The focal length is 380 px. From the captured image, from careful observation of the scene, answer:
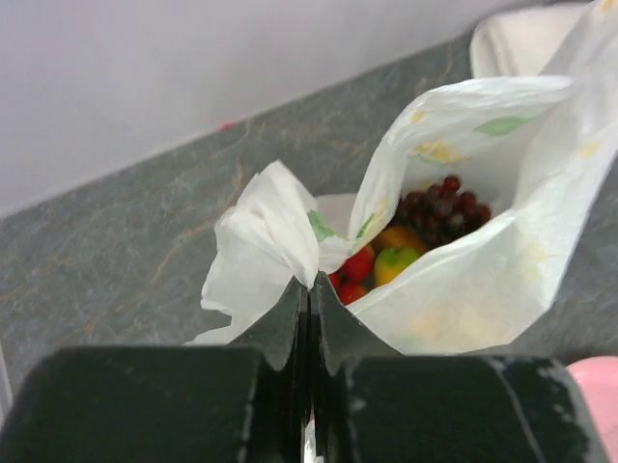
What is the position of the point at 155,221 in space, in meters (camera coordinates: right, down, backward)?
(-0.199, -0.015, -0.474)

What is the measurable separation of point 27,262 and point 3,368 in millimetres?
125

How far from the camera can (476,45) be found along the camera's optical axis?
1.654 feet

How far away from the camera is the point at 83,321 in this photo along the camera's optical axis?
44.6 cm

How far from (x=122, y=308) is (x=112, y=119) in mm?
219

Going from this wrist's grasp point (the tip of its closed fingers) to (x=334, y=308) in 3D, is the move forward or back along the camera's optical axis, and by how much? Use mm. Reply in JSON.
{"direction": "back", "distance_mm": 43}

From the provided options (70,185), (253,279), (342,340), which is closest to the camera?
(342,340)

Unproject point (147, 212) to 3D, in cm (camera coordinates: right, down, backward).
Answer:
(-21.2, -2.6, -47.7)

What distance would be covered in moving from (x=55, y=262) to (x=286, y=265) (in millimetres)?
443

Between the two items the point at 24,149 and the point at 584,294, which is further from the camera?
the point at 584,294

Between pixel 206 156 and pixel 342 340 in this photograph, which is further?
pixel 206 156

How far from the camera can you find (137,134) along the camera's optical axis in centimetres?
45.1

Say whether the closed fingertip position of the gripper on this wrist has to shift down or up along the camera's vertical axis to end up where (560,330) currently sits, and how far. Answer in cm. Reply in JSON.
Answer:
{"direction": "down", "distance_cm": 9.5}

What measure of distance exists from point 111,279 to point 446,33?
547mm

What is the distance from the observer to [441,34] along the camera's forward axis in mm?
514

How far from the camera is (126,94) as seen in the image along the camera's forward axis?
390mm

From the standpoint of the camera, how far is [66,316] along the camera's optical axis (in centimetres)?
44.8

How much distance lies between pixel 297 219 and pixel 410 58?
18.52 inches

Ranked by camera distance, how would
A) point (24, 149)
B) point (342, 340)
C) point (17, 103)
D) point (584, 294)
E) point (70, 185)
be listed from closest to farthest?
point (342, 340) → point (17, 103) → point (24, 149) → point (584, 294) → point (70, 185)

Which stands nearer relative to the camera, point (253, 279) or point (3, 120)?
point (253, 279)

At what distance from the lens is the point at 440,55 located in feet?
1.721

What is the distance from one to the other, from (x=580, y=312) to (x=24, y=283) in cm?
67.0

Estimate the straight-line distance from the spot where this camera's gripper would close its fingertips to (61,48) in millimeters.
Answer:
322

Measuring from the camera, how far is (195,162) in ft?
1.613

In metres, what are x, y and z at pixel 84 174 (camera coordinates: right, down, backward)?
(-0.293, -0.075, -0.477)

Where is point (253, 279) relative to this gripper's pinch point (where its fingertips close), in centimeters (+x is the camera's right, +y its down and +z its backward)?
(-2.6, 0.3, -2.4)

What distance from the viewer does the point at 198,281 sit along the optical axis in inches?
17.91
